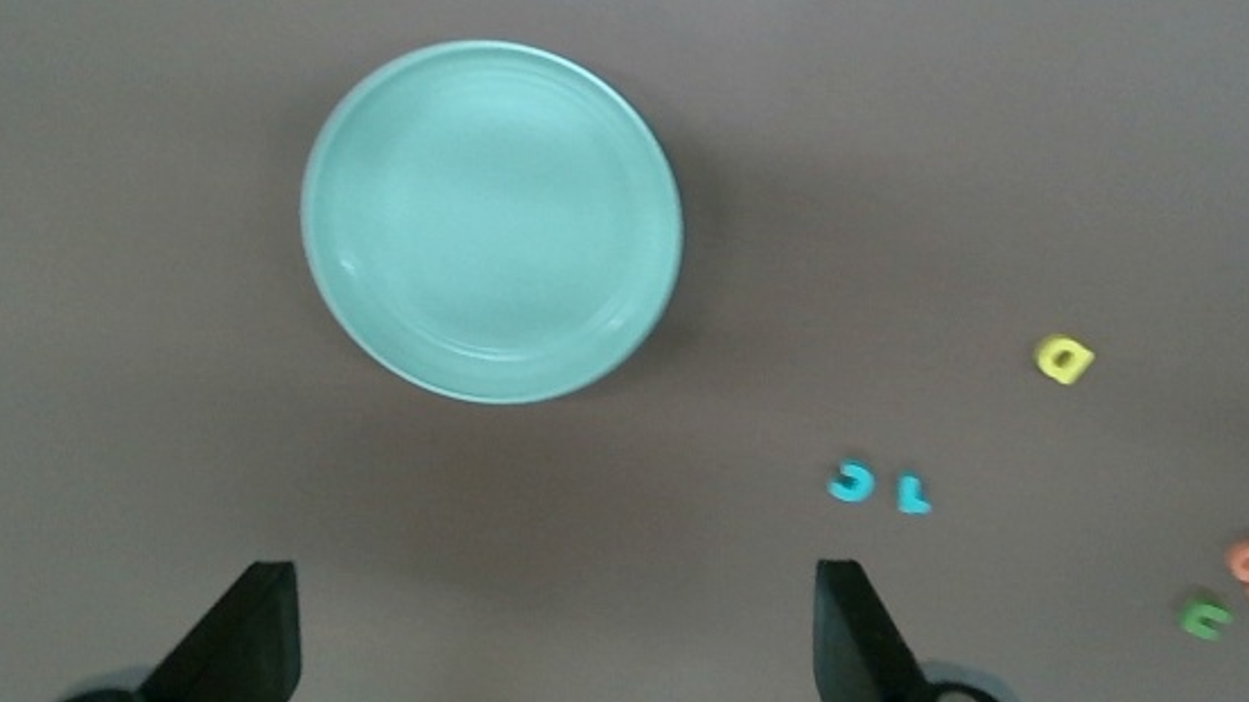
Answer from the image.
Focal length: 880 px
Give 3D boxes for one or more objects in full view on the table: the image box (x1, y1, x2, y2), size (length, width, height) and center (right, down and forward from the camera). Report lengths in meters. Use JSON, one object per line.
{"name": "turquoise plate", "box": [300, 41, 682, 404], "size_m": [0.193, 0.192, 0.021], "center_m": [-0.070, -0.066, 0.469]}

